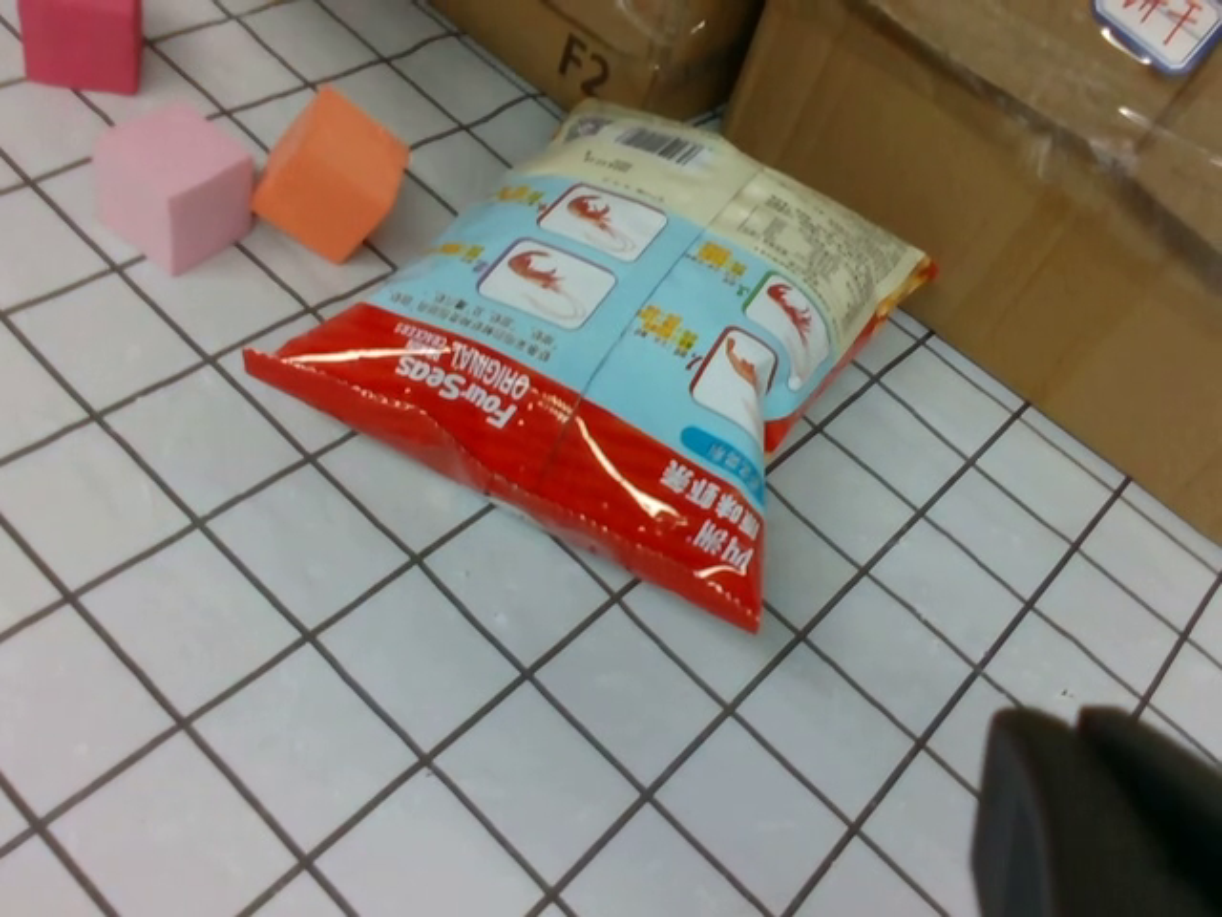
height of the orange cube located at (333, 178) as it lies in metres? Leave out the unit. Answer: 0.045
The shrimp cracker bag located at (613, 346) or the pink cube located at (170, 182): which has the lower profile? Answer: pink cube
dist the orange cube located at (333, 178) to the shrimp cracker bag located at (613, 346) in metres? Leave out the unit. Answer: 0.120
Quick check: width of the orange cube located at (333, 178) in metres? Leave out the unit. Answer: 0.042
